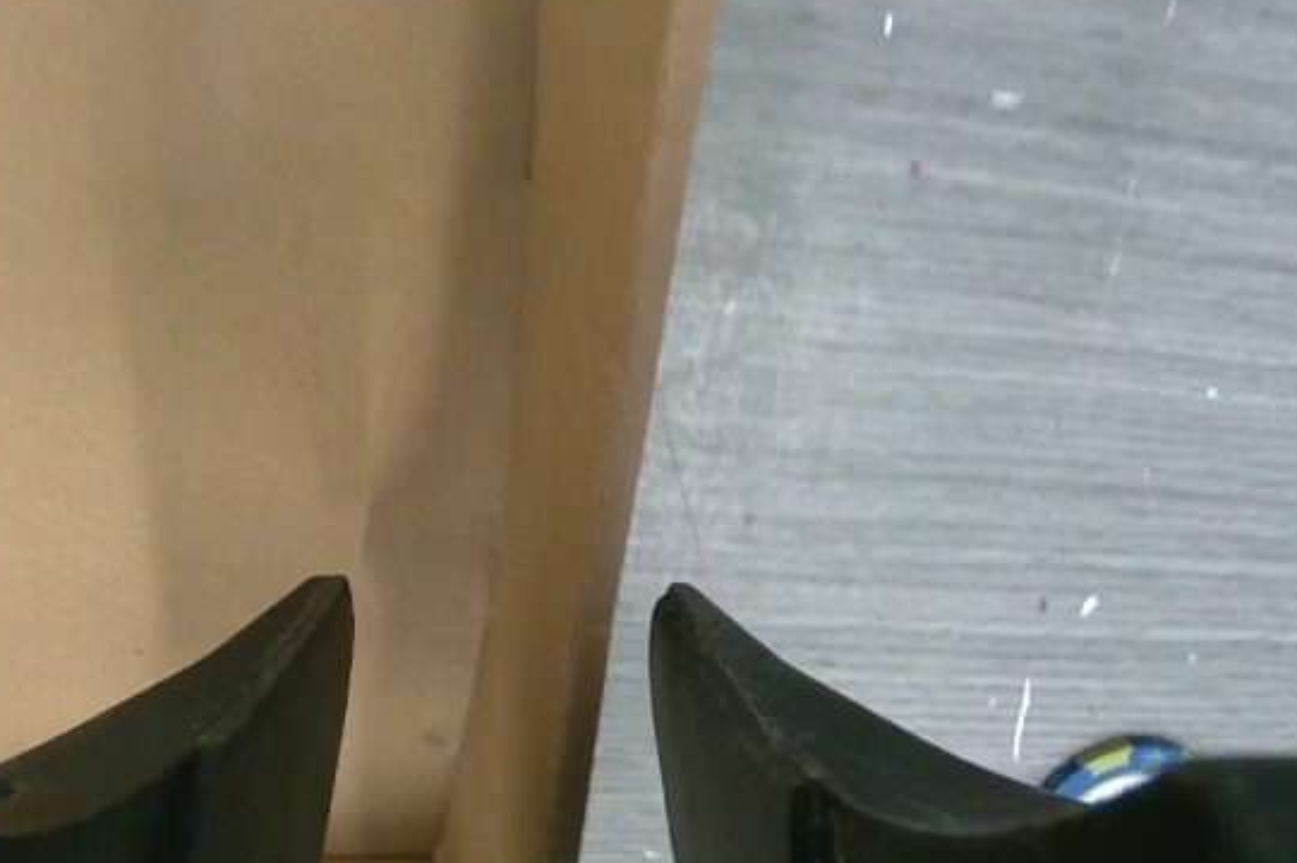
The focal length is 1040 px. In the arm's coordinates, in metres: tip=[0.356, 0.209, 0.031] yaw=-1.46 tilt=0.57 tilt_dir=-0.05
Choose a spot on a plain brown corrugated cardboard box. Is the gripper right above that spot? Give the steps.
Plain brown corrugated cardboard box: at (92, 226)
Going straight down, the gripper lands at: (491, 591)
Gap right in the image ≈ -0.053 m
Gap up in the image ≈ 0.053 m
Image right, in the arm's axes = (cos(yaw), sin(yaw)) = (cos(-1.46), sin(-1.46)) = (0.111, -0.994)
Image up, in the arm's axes = (-sin(yaw), cos(yaw)) = (0.994, 0.111)
Move = gap right * image right + gap up * image up = -0.053 * (0.111, -0.994) + 0.053 * (0.994, 0.111) = (0.047, 0.059) m
New position = tip + move = (0.356, 0.209) + (0.047, 0.059) = (0.403, 0.268) m
Distance to move = sqrt(0.047^2 + 0.059^2) = 0.075 m
Lined up (within 0.02 m)? 0.075 >= 0.02, so no
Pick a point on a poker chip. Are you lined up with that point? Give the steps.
Poker chip: at (1108, 761)
Going straight down, the gripper lands at: (491, 591)
Gap right in the image ≈ 0.118 m
Gap up in the image ≈ -0.047 m
Image right, in the arm's axes = (cos(yaw), sin(yaw)) = (cos(-1.46), sin(-1.46)) = (0.111, -0.994)
Image up, in the arm's axes = (-sin(yaw), cos(yaw)) = (0.994, 0.111)
Move = gap right * image right + gap up * image up = 0.118 * (0.111, -0.994) + (-0.047) * (0.994, 0.111) = (-0.034, -0.123) m
New position = tip + move = (0.356, 0.209) + (-0.034, -0.123) = (0.322, 0.086) m
Distance to move = sqrt((-0.034)^2 + (-0.123)^2) = 0.128 m
Lined up (within 0.02 m)? 0.128 >= 0.02, so no
